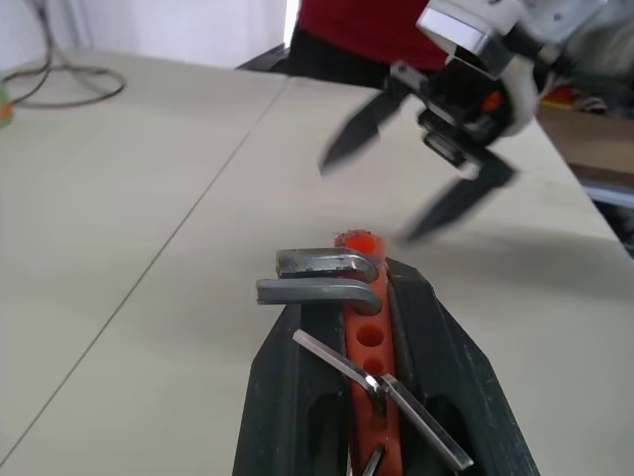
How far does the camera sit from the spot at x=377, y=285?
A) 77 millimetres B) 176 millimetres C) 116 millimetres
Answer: A
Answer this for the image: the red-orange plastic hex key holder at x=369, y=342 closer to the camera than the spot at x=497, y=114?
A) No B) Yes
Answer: B
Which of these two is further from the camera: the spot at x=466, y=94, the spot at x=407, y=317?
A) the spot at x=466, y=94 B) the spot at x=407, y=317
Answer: A
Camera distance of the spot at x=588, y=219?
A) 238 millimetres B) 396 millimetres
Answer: B
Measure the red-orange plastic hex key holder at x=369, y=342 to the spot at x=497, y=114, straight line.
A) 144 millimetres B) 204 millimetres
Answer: B
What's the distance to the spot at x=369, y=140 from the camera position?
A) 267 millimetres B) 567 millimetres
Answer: A
